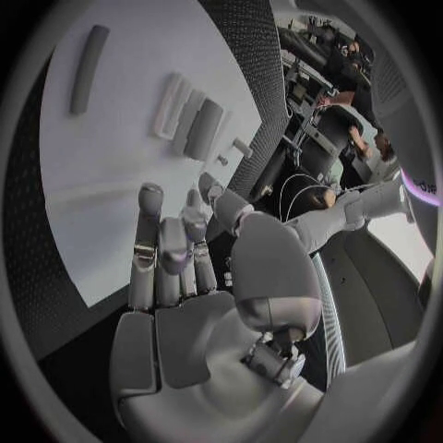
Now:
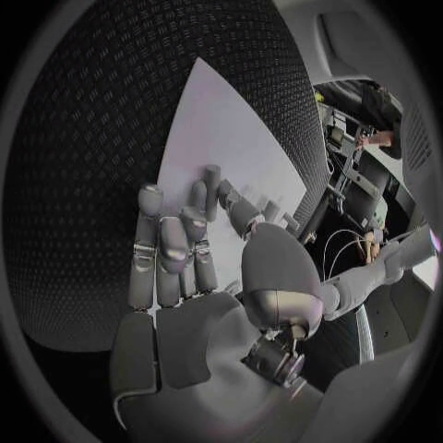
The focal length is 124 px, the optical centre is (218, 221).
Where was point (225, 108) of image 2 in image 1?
out of view
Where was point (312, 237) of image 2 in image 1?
[269, 190]
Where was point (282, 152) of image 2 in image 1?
[229, 52]
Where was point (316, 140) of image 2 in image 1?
[274, 67]
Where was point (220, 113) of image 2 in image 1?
out of view
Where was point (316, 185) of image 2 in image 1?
[273, 125]
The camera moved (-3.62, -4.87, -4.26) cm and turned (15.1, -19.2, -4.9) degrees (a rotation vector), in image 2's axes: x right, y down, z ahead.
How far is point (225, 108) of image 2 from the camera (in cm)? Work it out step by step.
In image 1: out of view, so can't triangulate
Estimated depth ≈ 9.3 cm
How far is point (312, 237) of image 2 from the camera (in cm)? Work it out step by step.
In image 1: (269, 190)
Lens distortion: too large to triangulate
Estimated depth ≈ 119.1 cm
